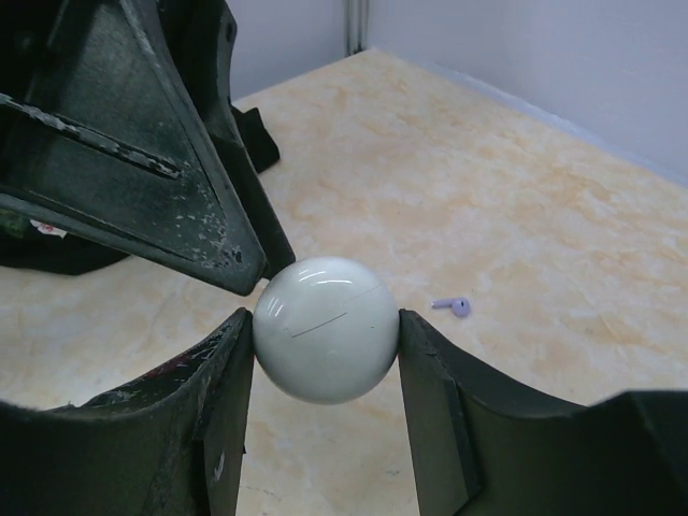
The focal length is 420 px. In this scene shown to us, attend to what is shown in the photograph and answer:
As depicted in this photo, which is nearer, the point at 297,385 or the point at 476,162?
the point at 297,385

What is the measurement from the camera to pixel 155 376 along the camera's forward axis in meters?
0.089

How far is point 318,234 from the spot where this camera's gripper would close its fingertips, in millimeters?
294

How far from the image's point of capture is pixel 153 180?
111 millimetres

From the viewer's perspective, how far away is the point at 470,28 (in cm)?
61.8

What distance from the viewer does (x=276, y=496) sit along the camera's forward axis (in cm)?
27.9

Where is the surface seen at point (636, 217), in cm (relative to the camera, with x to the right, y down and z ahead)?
(31.7, -4.7, 45.0)

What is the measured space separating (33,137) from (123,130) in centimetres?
2.2

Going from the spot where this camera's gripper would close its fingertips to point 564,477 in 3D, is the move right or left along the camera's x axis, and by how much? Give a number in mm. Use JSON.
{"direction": "right", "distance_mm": 29}

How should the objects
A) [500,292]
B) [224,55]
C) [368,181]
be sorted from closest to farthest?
[224,55] → [500,292] → [368,181]

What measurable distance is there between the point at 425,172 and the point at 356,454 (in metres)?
0.333

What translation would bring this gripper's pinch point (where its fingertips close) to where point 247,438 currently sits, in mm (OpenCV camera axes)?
(-66, 108, 155)

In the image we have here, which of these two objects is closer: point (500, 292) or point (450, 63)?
point (500, 292)

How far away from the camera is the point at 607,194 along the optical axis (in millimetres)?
476

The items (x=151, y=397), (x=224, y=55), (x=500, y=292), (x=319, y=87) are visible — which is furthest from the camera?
(x=319, y=87)

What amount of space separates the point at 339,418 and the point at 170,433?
258 millimetres

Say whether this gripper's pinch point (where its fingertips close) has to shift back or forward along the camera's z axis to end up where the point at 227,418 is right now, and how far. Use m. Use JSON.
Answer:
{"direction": "back", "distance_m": 0.043}

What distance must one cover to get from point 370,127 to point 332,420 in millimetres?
401

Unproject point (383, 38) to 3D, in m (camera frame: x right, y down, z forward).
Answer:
(0.071, -0.404, 0.757)

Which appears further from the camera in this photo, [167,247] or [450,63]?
[450,63]

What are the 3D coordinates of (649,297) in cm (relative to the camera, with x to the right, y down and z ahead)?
(28.0, 3.3, 38.1)

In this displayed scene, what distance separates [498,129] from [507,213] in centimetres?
17.0

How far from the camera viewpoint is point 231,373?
110mm

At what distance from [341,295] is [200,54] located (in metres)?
0.115

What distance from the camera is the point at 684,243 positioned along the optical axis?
16.72 inches

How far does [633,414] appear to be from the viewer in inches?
1.46

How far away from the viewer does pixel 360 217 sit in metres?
0.455
